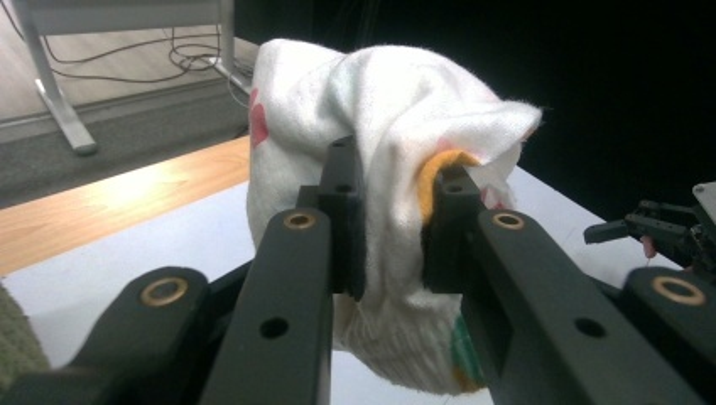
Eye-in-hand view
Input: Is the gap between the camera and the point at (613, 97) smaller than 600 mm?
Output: Nope
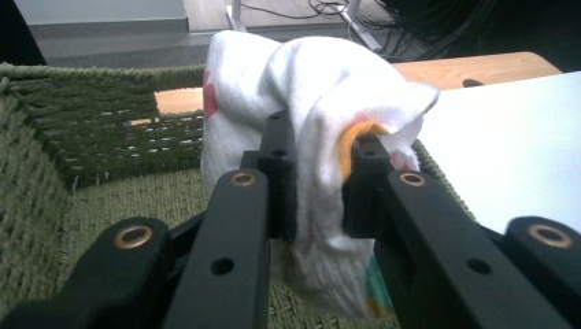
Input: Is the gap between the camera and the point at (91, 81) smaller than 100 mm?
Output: Nope
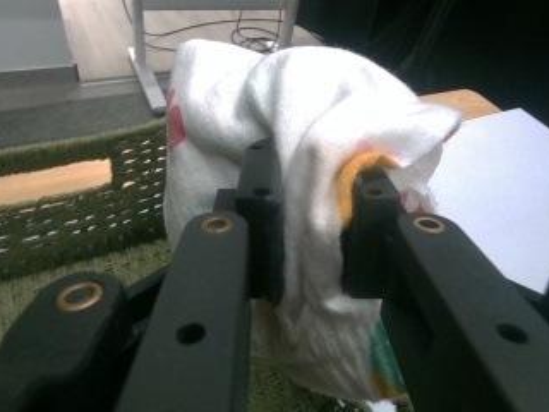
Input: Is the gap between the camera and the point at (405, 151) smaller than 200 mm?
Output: Yep
